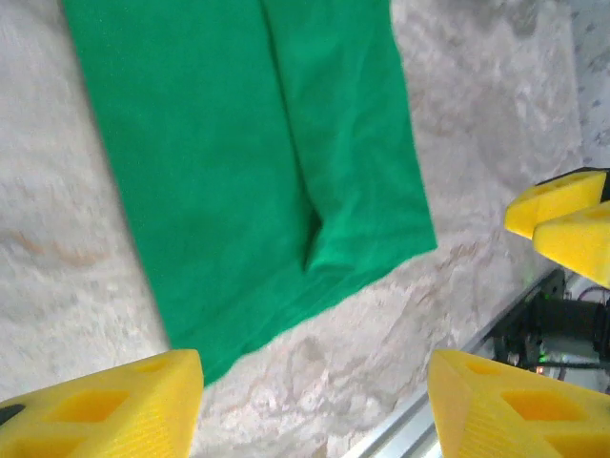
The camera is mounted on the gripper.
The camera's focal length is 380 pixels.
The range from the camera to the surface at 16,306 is 13.4 centimetres.
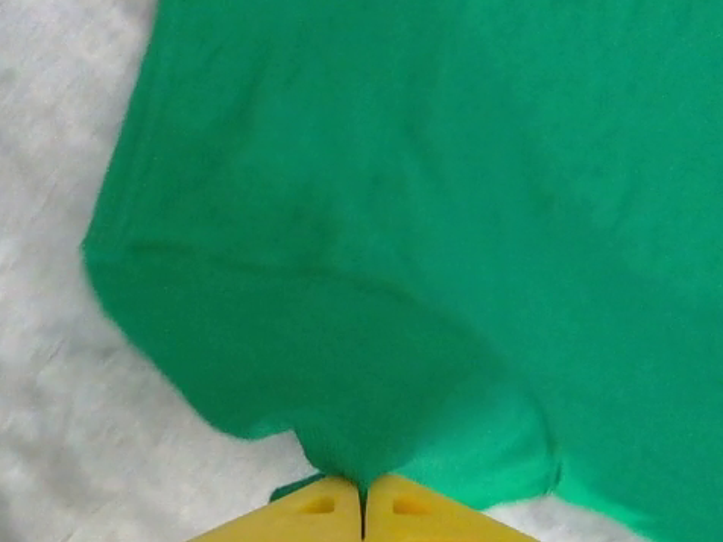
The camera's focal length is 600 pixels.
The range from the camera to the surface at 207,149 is 24.0 centimetres.
